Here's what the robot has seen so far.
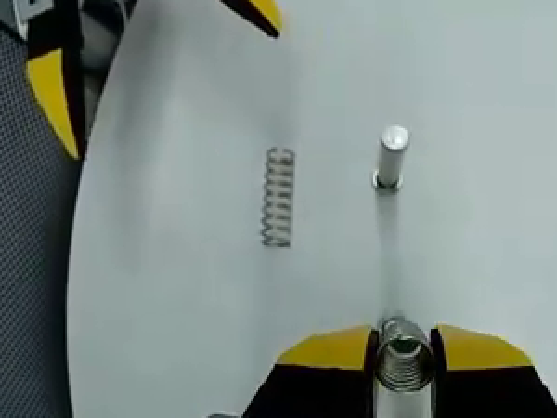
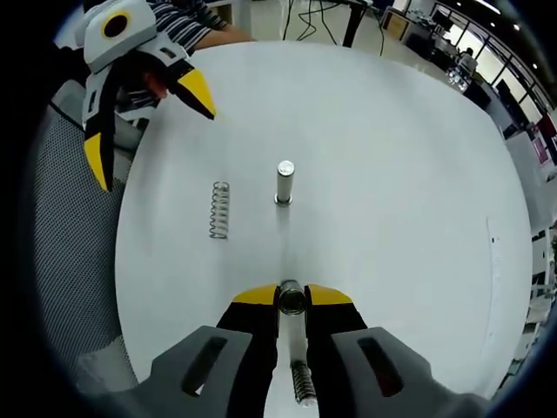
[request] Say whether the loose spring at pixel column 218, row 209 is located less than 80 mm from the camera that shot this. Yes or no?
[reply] no
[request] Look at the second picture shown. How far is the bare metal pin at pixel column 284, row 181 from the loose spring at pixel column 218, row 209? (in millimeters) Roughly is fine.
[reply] approximately 76 mm
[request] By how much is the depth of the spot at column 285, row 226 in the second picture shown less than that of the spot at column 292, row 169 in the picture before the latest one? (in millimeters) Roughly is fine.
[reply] 57 mm
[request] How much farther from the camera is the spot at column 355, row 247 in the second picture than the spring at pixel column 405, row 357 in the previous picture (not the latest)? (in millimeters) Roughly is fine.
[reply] 51 mm
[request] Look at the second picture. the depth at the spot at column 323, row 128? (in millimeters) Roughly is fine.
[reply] approximately 207 mm
